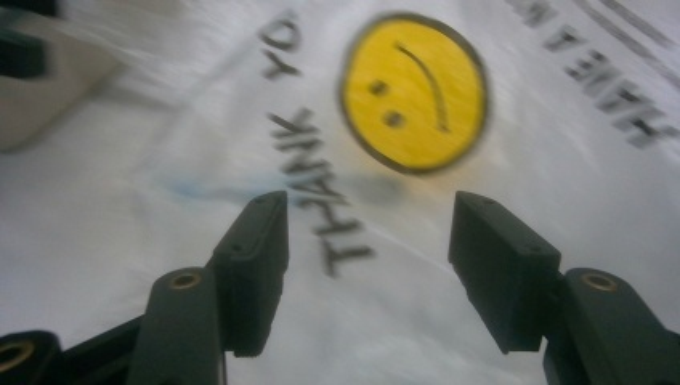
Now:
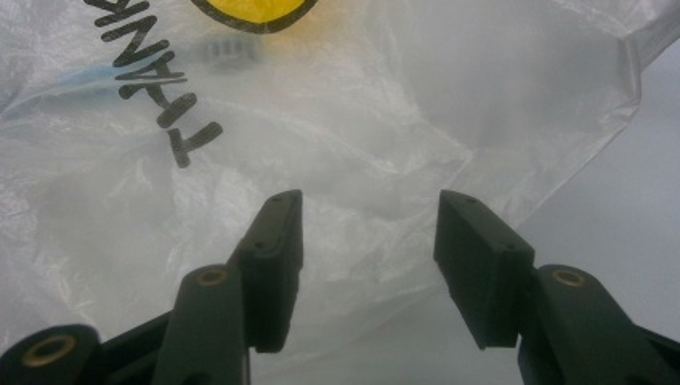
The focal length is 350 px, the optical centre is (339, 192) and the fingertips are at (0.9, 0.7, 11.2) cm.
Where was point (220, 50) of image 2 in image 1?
[371, 182]
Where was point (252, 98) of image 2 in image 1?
[398, 230]
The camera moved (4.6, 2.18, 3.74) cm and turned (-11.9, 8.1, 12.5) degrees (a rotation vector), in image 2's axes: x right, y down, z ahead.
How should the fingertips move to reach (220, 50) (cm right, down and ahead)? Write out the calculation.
Match in image 1: (371, 182)
Lens distortion: small
Without the rotation = (371, 182) rotated by (11.9, -8.1, -12.5) degrees = (311, 107)
Disparity in x = 311 - 220 = 91 px
Pixels from centre = 311 - 339 = -28 px
Depth = (focal length · move right - pixels from centre · move ahead) / disparity = (350 · 4.6 - (-28) · 3.74) / 91 = (1610 - (-104.72)) / 91 = 1714.72 / 91 = 18.8 cm
Right of the camera = (x - centre x) · depth / focal length = (220 - 339) · 18.8 / 350 = -6.4 cm
Down from the camera = (y - centre y) · depth / focal length = (50 - 192) · 18.8 / 350 = -7.6 cm
From the fingertips = (right, down, depth) - fingertips = (-6.4, -7.6, 18.8) - (0.9, 0.7, 11.2) = (-7.3, -8.3, 7.6) cm
Between the fingers? no
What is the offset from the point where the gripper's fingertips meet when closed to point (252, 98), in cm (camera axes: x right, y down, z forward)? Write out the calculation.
Match in image 1: (398, 230)
Lens distortion: small
Without the rotation = (398, 230) rotated by (11.9, -8.1, -12.5) degrees = (347, 149)
Disparity in x = 347 - 252 = 95 px
Pixels from centre = 347 - 339 = 8 px
Depth = (focal length · move right - pixels from centre · move ahead) / disparity = (350 · 4.6 - 8 · 3.74) / 95 = (1610 - 29.92) / 95 = 1580.08 / 95 = 16.6 cm
Right of the camera = (x - centre x) · depth / focal length = (252 - 339) · 16.6 / 350 = -4.1 cm
Down from the camera = (y - centre y) · depth / focal length = (98 - 192) · 16.6 / 350 = -4.5 cm
From the fingertips = (right, down, depth) - fingertips = (-4.1, -4.5, 16.6) - (0.9, 0.7, 11.2) = (-5.0, -5.2, 5.4) cm
Between the fingers? no
